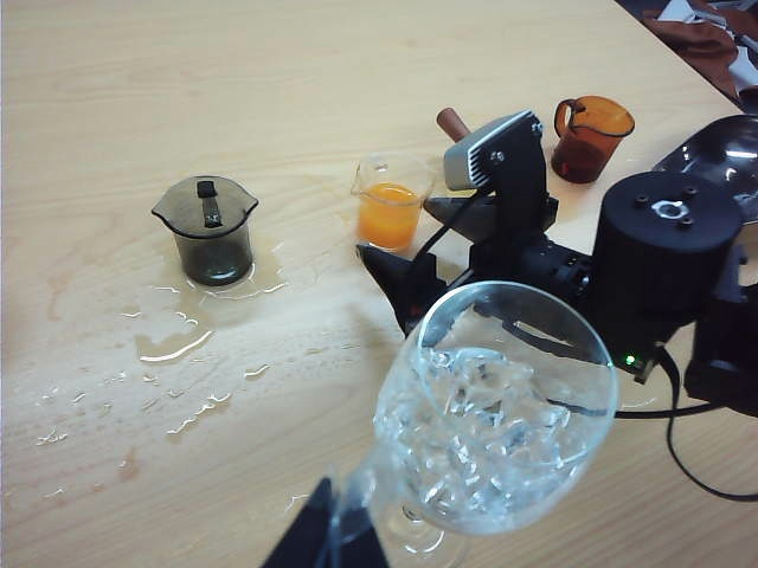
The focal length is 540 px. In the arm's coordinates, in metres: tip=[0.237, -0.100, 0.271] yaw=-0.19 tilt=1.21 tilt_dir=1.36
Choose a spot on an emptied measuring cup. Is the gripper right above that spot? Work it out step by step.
Emptied measuring cup: pixel (206, 210)
Going straight down, the gripper lands: below the image
Offset right in the image ≈ -0.117 m
Offset up in the image ≈ 0.265 m
Image right, in the arm's axes = (cos(yaw), sin(yaw)) = (cos(-0.19), sin(-0.19)) = (0.982, -0.189)
Image up, in the arm's axes = (-sin(yaw), cos(yaw)) = (0.189, 0.982)
Move = offset right * image right + offset up * image up = -0.117 * (0.982, -0.189) + 0.265 * (0.189, 0.982) = (-0.065, 0.282) m
New position = tip + move = (0.237, -0.100) + (-0.065, 0.282) = (0.172, 0.182) m
Length of the move = sqrt((-0.065)^2 + 0.282^2) = 0.289 m
Lined up (within 0.02 m)? 0.289 >= 0.02, so no
